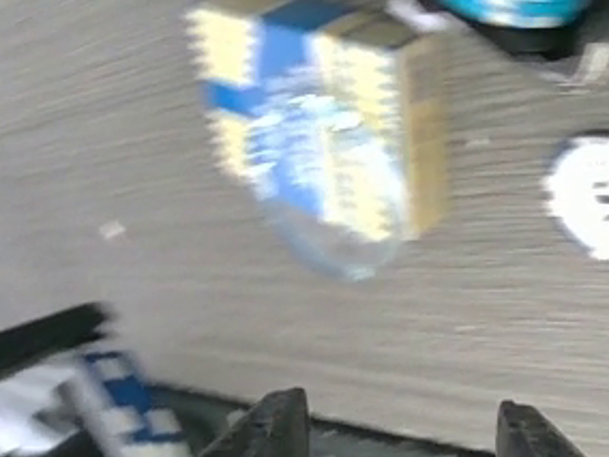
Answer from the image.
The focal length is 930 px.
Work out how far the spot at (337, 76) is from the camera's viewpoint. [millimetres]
~287 millimetres
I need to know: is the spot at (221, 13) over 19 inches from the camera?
Nope
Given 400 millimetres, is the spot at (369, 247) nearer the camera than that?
Yep
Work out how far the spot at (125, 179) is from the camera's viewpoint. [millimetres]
~469 millimetres
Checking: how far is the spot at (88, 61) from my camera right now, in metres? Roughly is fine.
~0.44 metres
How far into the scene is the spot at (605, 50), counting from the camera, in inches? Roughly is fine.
~8 inches
